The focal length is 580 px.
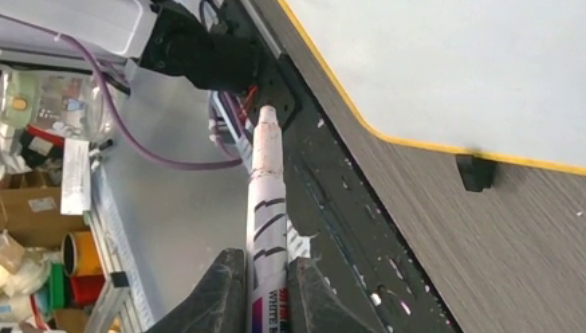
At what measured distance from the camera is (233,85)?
636 mm

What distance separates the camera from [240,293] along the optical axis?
0.12 m

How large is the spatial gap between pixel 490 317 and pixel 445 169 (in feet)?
0.38

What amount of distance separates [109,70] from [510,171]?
0.73m

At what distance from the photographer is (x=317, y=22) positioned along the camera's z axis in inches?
16.16

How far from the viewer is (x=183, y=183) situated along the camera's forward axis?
31.81 inches

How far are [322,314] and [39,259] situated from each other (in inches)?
127.86

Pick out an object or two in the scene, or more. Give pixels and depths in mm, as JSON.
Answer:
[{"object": "whiteboard", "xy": [550, 0], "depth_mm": 271}, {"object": "white board marker", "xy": [266, 204], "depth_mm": 145}]

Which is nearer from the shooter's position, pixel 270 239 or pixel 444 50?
pixel 270 239

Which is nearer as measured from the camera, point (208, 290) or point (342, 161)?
point (208, 290)

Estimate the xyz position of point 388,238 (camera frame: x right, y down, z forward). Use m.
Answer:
(0.083, 0.063, 0.505)

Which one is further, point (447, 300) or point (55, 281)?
point (55, 281)

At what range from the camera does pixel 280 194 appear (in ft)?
0.48

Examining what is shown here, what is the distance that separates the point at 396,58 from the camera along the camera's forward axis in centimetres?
38.4

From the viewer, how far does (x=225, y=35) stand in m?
0.63

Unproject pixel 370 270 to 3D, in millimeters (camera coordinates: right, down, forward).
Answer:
(70, 94, 520)

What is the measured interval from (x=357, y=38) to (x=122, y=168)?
68.2 cm

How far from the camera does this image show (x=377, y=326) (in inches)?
19.96
